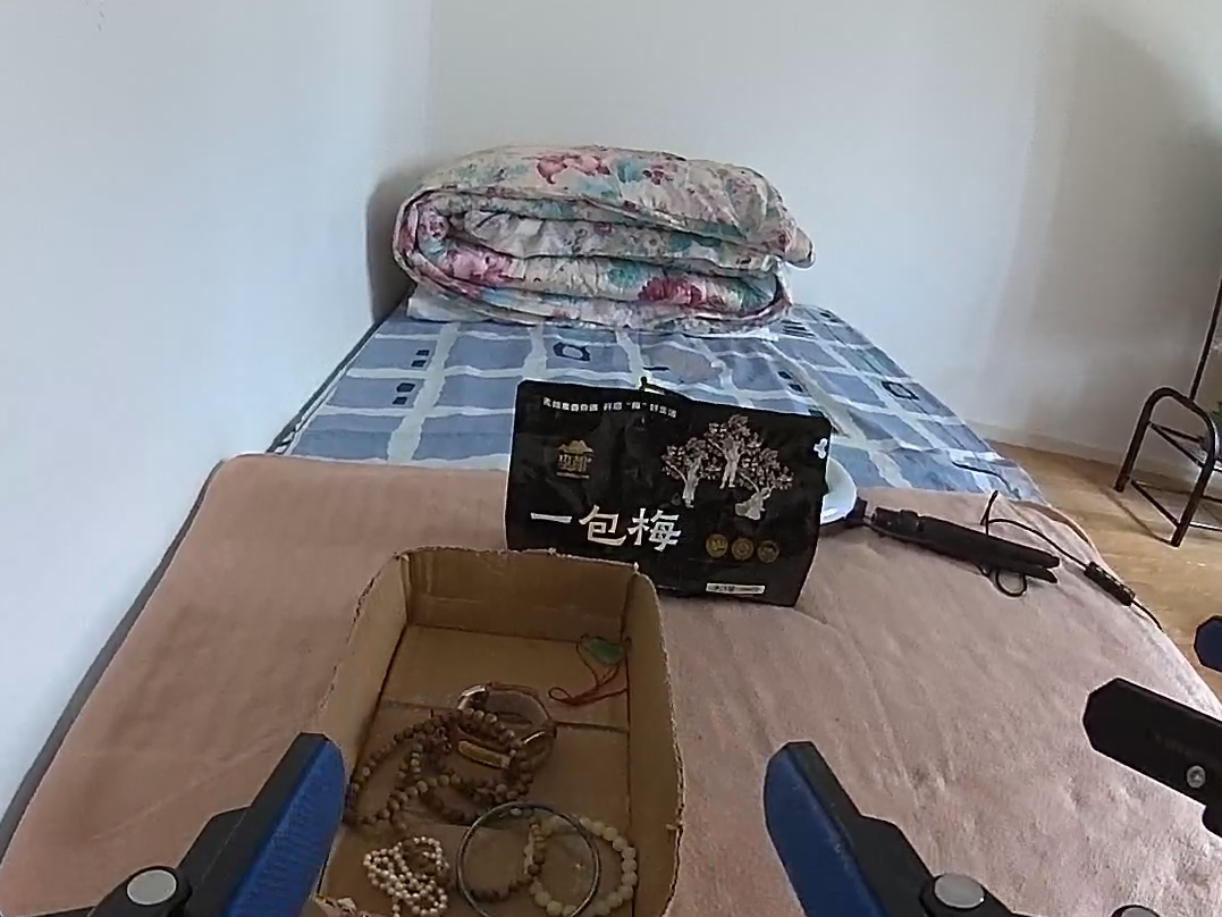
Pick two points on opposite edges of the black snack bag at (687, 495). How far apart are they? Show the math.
Real size ≈ 23.3 cm
Edges: (510, 467), (818, 516)
Size in pixels = √((818 − 510)² + (516 − 467)²) = 312 px
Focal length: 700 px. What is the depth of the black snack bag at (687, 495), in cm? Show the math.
Depth = focal length × real size / size in pixels = 700 × 23.3 / 312 = 52.3 cm
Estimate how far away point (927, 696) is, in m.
0.449
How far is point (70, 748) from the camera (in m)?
0.355
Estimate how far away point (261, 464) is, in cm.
63.2
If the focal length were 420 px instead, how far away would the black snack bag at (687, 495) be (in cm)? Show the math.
Depth = focal length × real size / size in pixels = 420 × 23.3 / 312 = 31.4 cm
